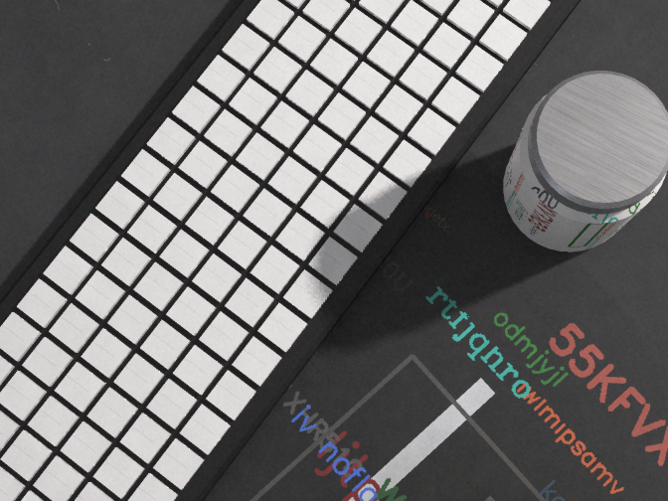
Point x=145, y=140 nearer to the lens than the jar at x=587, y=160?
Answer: no
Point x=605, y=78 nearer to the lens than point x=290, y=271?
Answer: yes
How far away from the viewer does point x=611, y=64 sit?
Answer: 54.0cm
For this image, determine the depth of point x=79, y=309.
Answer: 51.7cm
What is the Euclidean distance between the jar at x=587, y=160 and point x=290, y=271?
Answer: 15.0cm
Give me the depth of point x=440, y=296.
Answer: 52.5cm
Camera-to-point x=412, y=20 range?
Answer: 53.1cm
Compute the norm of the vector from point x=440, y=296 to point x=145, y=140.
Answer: 15.6cm
